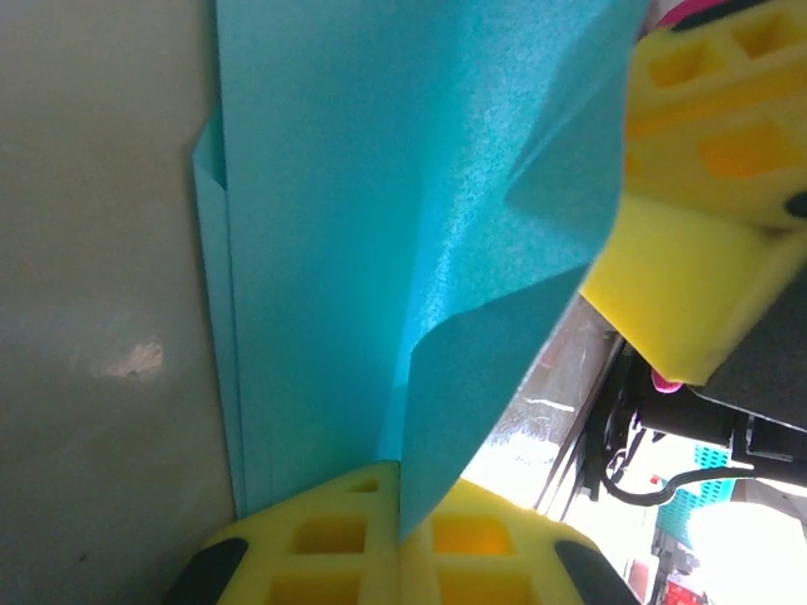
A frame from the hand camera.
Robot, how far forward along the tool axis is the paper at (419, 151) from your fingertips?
2.1 centimeters
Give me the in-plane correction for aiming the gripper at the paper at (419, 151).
right by 0.3 centimeters and up by 5.8 centimeters
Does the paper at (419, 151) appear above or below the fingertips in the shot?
above
